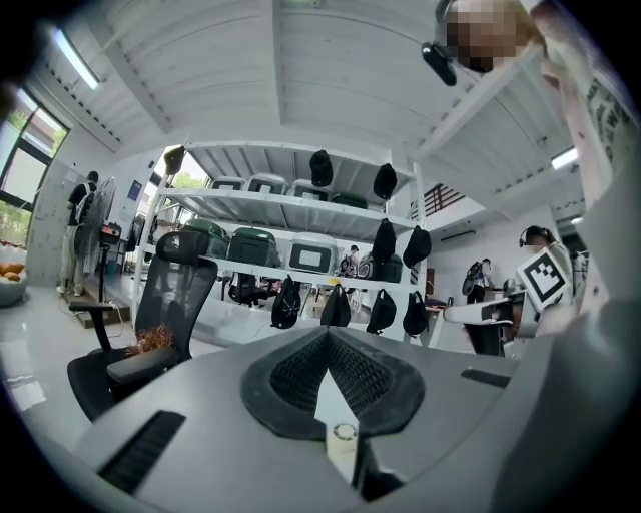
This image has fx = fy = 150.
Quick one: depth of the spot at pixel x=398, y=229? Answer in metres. 0.993 m
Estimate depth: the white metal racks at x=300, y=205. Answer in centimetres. 82.8 cm
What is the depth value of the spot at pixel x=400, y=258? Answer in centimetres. 109.9 cm
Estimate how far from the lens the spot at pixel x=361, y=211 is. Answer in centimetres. 86.3 cm
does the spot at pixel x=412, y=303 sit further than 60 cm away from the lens yes
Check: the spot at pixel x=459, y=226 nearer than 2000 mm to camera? no
